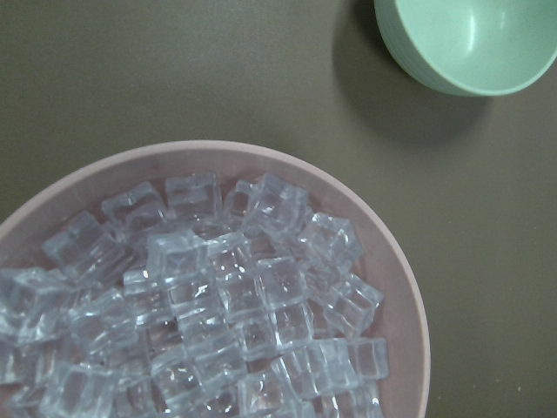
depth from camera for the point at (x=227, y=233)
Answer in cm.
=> The point at (x=227, y=233) sits about 20.4 centimetres away.
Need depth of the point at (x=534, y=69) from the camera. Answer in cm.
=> Estimated at 26.2 centimetres.
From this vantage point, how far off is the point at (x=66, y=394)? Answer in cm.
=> Maybe 17.7 centimetres.
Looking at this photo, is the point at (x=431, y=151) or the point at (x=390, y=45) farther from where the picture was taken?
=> Probably the point at (x=431, y=151).
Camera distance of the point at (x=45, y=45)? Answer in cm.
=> Estimated at 22.6 centimetres.
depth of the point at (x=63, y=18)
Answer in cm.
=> The camera is 22.8 centimetres from the point at (x=63, y=18).
